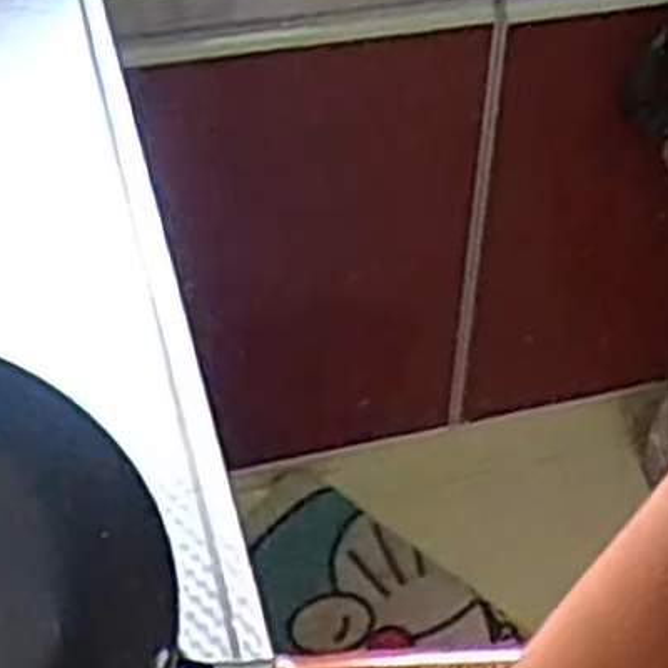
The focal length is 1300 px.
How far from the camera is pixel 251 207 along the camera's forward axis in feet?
4.66

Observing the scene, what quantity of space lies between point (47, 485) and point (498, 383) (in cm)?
117.0

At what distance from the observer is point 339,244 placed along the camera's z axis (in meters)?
1.51

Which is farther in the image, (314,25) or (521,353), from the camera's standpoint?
(521,353)

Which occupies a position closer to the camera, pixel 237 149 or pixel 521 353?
pixel 237 149

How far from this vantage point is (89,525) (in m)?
0.61

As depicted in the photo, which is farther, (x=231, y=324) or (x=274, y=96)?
(x=231, y=324)

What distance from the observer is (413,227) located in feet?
4.98

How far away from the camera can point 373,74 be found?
1.30 m

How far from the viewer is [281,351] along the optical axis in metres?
1.60

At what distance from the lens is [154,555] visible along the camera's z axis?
60.2cm

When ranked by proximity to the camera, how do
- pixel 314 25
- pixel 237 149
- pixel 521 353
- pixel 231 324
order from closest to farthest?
pixel 314 25 < pixel 237 149 < pixel 231 324 < pixel 521 353

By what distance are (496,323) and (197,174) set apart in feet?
1.62

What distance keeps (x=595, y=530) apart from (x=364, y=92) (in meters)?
0.78

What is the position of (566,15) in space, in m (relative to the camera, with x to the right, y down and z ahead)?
(0.236, -0.323, 1.307)

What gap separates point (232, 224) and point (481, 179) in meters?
0.29

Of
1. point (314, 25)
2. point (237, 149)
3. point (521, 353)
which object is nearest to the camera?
point (314, 25)

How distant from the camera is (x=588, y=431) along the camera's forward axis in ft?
5.87

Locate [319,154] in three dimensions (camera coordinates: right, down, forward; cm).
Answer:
(-1.4, -18.9, 137.9)

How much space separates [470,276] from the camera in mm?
1597

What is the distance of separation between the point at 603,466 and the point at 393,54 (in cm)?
76.0

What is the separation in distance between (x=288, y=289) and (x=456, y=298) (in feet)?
0.76

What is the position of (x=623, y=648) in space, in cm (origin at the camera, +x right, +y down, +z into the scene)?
(9.3, 10.2, 41.5)
